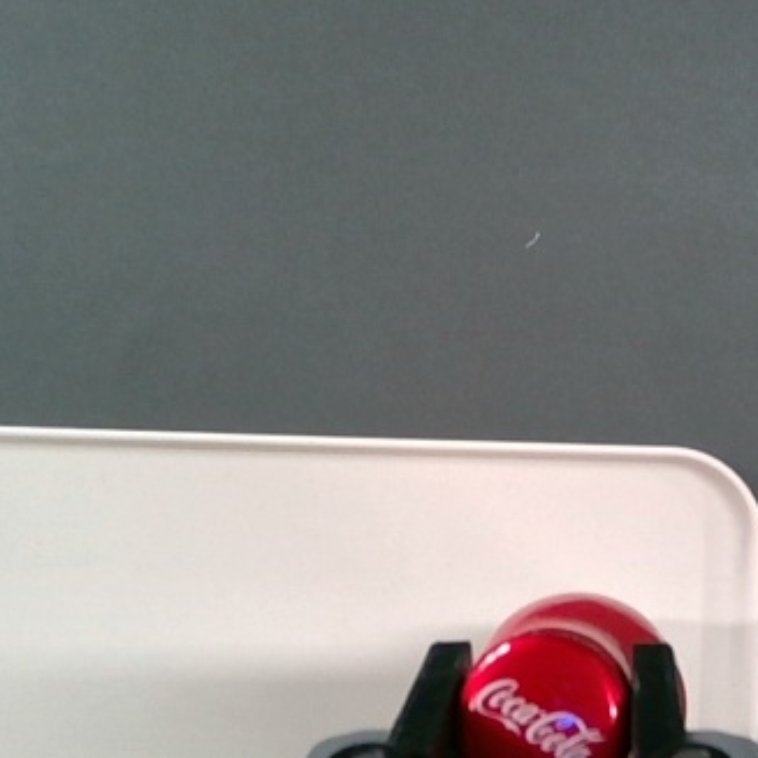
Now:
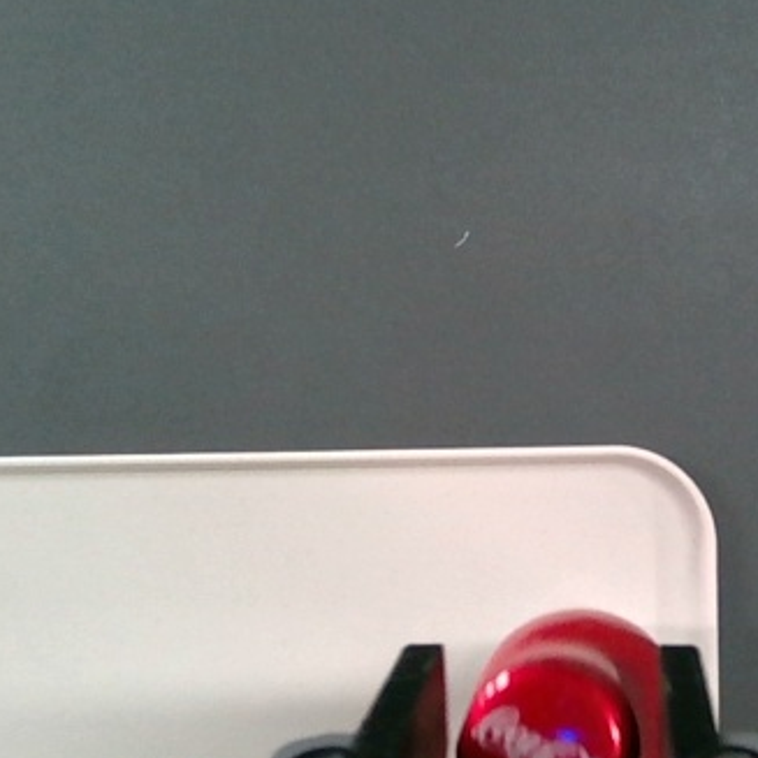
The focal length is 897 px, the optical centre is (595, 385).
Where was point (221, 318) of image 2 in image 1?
[296, 305]
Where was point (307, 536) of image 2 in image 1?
[371, 519]
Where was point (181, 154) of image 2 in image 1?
[265, 143]
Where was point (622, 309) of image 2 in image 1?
[683, 315]
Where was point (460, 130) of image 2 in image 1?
[535, 134]
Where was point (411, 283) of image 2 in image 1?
[481, 280]
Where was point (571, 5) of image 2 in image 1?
[648, 17]
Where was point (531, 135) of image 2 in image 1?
[604, 142]
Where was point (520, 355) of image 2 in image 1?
[583, 355]
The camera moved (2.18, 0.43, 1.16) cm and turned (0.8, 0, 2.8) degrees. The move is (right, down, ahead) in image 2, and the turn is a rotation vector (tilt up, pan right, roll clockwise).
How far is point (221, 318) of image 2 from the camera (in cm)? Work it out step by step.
Match in image 1: (296, 305)
Lens distortion: small
Without the rotation = (296, 305) rotated by (-0.8, 0, -2.8) degrees = (293, 332)
Disparity in x = 293 - 221 = 72 px
Pixels from centre = 293 - 595 = -302 px
Depth = (focal length * move right - pixels from centre * move ahead) / disparity = (897 * 2.18 - (-302) * 1.16) / 72 = (1955.46 - (-350.32)) / 72 = 2305.78 / 72 = 32.0 cm
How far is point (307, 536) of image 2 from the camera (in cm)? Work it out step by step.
Match in image 1: (371, 519)
Lens distortion: small
Without the rotation = (371, 519) rotated by (-0.8, 0, -2.8) degrees = (378, 543)
Disparity in x = 378 - 307 = 71 px
Pixels from centre = 378 - 595 = -217 px
Depth = (focal length * move right - pixels from centre * move ahead) / disparity = (897 * 2.18 - (-217) * 1.16) / 71 = (1955.46 - (-251.72)) / 71 = 2207.18 / 71 = 31.1 cm
